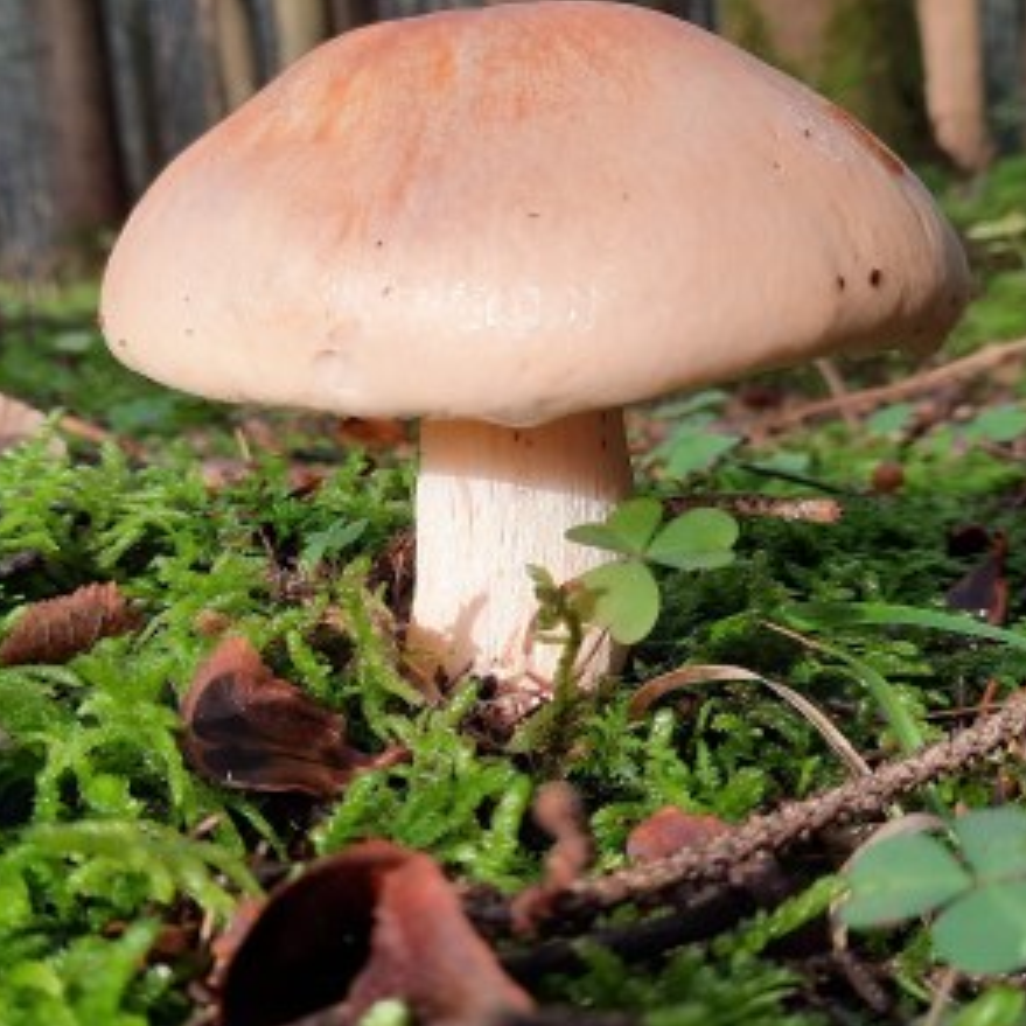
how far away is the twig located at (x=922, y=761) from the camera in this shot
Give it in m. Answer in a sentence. The estimated depth of the twig located at (x=922, y=761) from the camera is 0.197 metres.
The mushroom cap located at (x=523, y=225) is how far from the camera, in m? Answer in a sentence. Looking through the camera, the mushroom cap located at (x=523, y=225) is about 0.199 metres away.
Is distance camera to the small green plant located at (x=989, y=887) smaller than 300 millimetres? Yep
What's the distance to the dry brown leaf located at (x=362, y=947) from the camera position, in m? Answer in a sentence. The dry brown leaf located at (x=362, y=947) sits 0.166 metres from the camera.
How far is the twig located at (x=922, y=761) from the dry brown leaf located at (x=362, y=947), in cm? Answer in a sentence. Taking depth into account, the twig located at (x=922, y=761) and the dry brown leaf located at (x=362, y=947) are 6.7 centimetres apart.
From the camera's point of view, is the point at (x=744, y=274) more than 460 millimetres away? Nope
